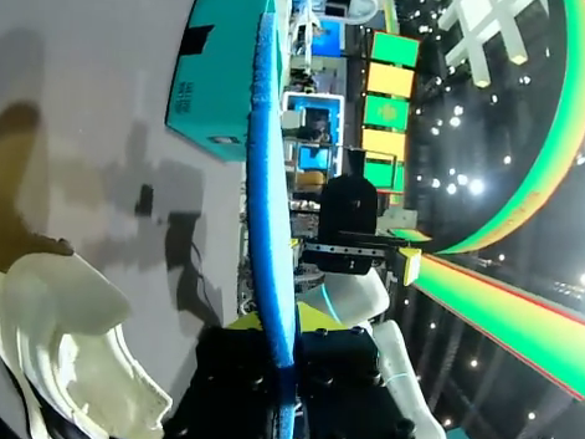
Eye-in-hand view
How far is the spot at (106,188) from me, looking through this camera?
about 23.8 cm
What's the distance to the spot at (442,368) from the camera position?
about 448.8 cm
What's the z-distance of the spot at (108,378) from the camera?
about 14.1 cm
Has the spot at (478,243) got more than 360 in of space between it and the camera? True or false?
false
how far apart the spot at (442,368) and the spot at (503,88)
about 598.8 cm
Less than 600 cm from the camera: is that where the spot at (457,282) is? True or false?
true
